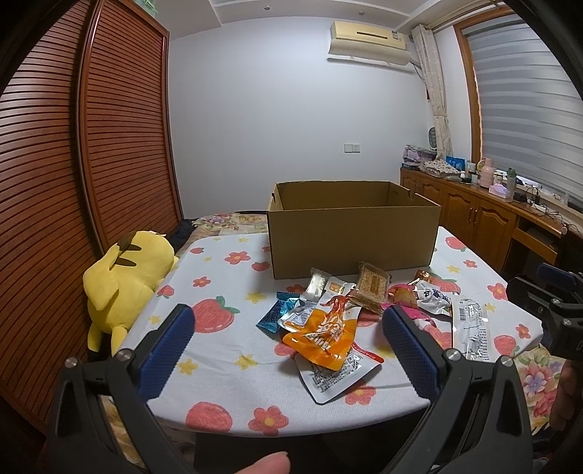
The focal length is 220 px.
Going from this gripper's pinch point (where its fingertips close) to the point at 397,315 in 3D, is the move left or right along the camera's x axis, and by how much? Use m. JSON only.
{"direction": "right", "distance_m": 0.051}

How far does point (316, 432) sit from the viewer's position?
148 mm

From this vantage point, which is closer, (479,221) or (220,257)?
(220,257)

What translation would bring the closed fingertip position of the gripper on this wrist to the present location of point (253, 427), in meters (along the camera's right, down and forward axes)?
(-0.033, 0.136, 0.022)

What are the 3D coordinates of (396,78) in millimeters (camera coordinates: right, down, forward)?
(1171, -1781, 1757)

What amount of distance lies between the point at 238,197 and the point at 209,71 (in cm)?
140.7

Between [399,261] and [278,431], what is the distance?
33.4 cm

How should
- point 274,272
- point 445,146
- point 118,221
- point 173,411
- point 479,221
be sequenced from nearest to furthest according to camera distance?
point 173,411, point 274,272, point 118,221, point 479,221, point 445,146

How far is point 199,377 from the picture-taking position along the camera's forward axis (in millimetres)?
204

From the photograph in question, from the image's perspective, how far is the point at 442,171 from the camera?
1.506 meters

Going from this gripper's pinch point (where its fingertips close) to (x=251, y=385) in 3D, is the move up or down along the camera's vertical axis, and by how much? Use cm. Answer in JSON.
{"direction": "down", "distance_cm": 11.6}

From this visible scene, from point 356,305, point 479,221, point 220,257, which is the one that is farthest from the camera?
point 479,221

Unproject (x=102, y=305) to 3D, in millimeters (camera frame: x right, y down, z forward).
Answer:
(-512, 175, 436)

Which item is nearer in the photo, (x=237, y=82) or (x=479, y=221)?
(x=479, y=221)

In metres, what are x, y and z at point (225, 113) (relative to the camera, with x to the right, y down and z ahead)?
(-0.625, -1.258, 1.878)

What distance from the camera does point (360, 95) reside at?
6.103ft

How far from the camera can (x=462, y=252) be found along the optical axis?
1.343 ft

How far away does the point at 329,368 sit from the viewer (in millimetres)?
192

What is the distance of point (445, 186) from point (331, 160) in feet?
3.758

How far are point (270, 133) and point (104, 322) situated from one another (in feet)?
6.722

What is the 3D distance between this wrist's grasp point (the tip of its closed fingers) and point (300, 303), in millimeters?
176

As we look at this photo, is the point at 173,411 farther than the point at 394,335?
Yes

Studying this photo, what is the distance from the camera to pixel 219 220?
1.419 metres

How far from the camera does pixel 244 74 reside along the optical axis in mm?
1716

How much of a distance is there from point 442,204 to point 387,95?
4.270ft

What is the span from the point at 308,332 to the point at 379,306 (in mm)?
113

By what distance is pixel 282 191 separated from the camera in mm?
545
